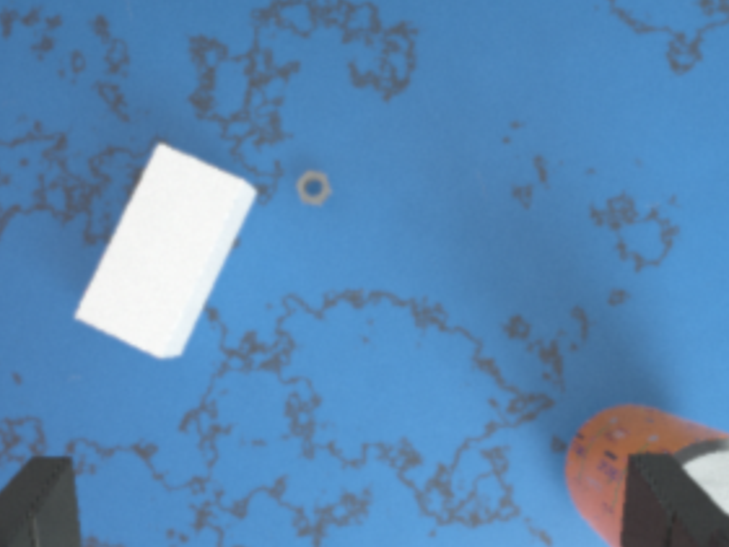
Does the camera see the block seen at 167,252 at a greater distance than point 722,454? Answer: Yes
Estimate the camera's range to the nut seen at 312,177. Answer in a sentence. Answer: The nut seen at 312,177 sits about 40.3 cm away.
Between point 255,296 and the block seen at 167,252, how far is it? Tell me briefly. Answer: Approximately 5.5 cm.
